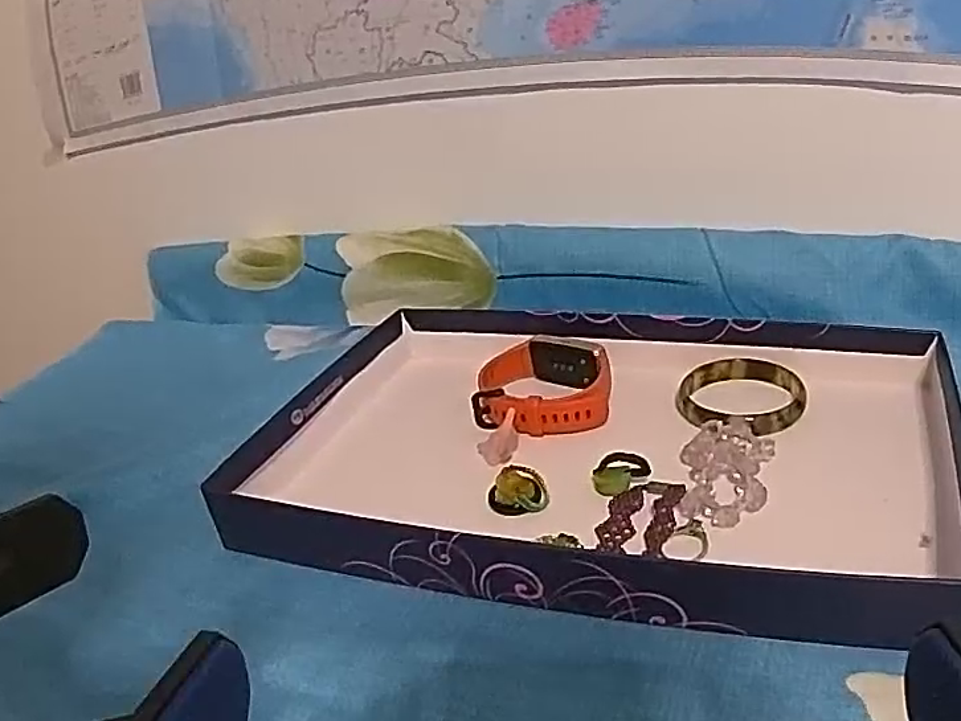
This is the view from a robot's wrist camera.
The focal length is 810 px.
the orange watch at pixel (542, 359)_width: 6.3 cm.
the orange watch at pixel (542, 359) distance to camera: 42.0 cm.
